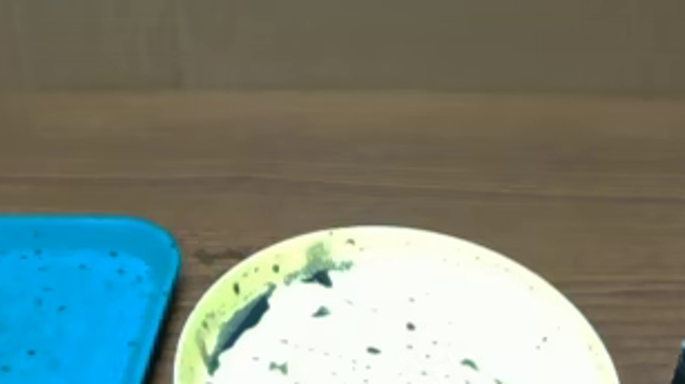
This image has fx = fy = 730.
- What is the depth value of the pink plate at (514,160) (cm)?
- not in view
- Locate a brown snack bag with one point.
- not in frame
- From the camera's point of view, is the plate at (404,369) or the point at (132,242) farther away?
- the point at (132,242)
